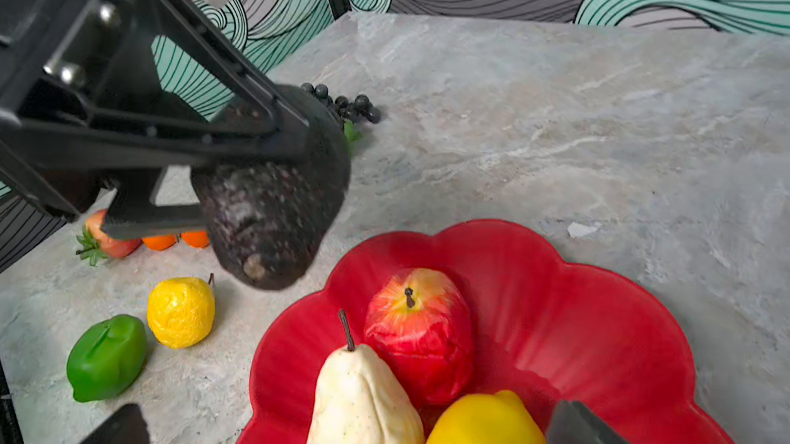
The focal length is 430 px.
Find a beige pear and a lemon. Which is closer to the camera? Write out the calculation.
Beige pear: pixel (365, 431), depth ≈ 21.1 cm
Lemon: pixel (180, 297), depth ≈ 34.9 cm
Depths: 21.1 < 34.9
Closer to the camera: beige pear
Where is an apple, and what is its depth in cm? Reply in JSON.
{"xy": [420, 318], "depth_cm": 24.4}
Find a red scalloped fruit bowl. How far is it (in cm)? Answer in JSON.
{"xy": [579, 337], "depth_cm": 25.7}
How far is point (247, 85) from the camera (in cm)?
14.0
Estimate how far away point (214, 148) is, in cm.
12.8
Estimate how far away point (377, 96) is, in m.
0.58
